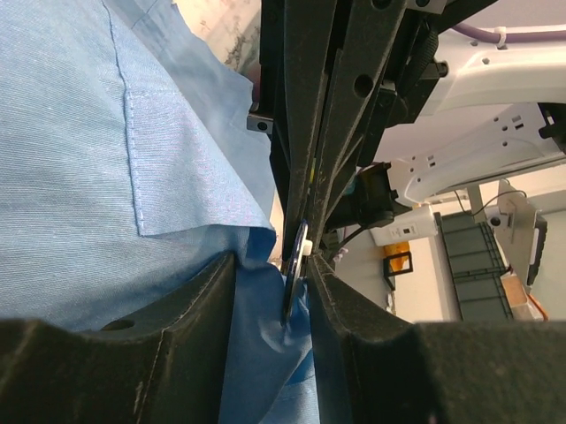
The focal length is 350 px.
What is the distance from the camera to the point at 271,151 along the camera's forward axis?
202mm

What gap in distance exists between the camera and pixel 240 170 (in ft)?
1.178

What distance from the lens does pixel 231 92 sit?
0.378 metres

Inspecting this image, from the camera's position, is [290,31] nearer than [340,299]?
No

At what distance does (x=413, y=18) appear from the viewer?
0.160 meters

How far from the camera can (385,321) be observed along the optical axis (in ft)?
0.250

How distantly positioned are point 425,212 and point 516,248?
8.84 inches

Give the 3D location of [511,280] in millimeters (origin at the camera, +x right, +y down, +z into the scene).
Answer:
(1411, 401, 2139)

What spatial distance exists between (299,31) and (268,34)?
0.096ft

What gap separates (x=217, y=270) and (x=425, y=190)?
0.422 meters

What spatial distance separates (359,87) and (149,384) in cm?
13.7

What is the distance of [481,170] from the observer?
0.433 meters

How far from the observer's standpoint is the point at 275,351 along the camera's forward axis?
0.132m

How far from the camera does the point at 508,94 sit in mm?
305

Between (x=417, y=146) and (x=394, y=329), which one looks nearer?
(x=394, y=329)

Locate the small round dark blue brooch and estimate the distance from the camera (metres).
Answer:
[294,281], 0.137 metres

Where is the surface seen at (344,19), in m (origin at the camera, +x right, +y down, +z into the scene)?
(0.024, -0.081, 0.142)

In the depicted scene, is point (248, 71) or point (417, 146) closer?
point (248, 71)
